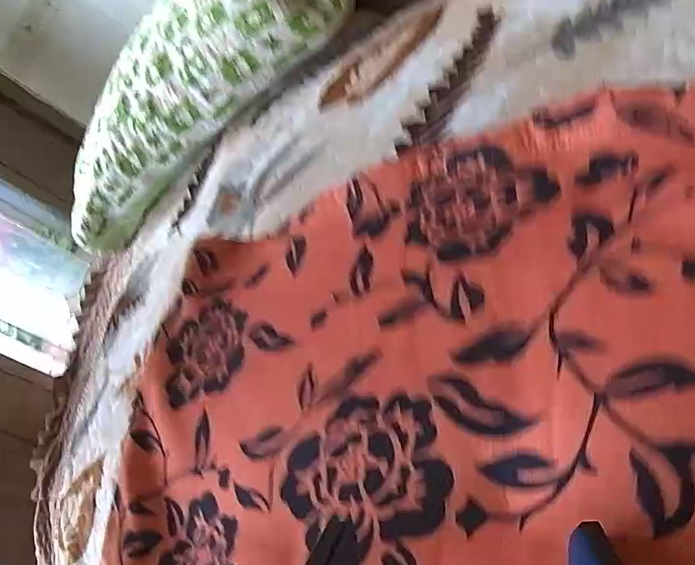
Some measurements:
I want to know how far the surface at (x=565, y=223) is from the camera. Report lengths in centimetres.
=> The surface at (x=565, y=223) sits about 17.8 cm away.
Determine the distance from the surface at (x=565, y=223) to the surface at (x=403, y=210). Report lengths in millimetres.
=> I'd say 91 mm.
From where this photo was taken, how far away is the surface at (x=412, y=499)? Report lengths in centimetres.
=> Depth: 14.7 cm.
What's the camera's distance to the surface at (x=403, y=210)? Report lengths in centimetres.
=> Looks like 24.8 cm.
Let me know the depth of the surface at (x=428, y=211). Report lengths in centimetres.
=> That's 23.7 cm.
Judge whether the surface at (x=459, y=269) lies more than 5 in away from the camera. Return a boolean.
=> true
